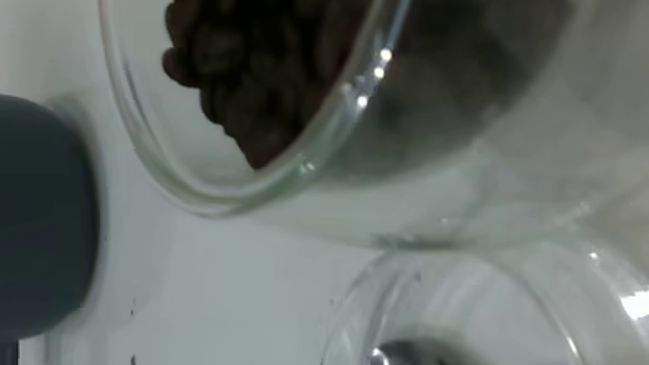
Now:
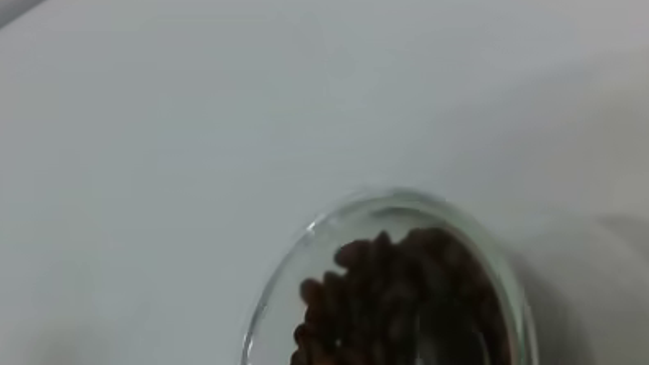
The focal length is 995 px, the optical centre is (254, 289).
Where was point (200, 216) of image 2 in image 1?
out of view
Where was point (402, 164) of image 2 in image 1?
out of view
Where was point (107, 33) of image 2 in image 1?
out of view
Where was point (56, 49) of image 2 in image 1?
out of view
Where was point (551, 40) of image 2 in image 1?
out of view
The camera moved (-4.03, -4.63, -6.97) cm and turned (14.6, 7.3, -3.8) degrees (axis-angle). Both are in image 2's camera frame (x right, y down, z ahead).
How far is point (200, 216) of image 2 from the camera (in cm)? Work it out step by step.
Same point in image 1: out of view, so can't triangulate
Depth by eye ≈ 40.5 cm
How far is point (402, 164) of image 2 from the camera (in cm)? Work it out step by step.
Same point in image 1: out of view, so can't triangulate
Depth by eye ≈ 32.4 cm
